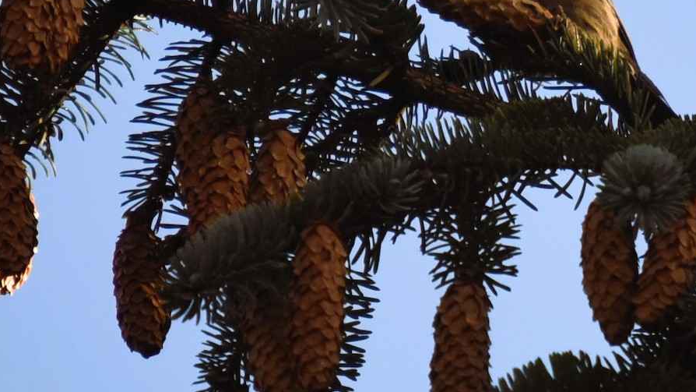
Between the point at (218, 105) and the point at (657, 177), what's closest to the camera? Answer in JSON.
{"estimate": "point at (657, 177)"}
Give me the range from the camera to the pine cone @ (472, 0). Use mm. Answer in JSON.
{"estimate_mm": 743}
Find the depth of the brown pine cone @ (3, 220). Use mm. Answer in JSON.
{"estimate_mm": 669}
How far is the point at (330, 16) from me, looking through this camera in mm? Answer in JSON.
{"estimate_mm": 674}
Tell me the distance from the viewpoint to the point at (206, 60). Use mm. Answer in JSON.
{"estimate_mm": 749}
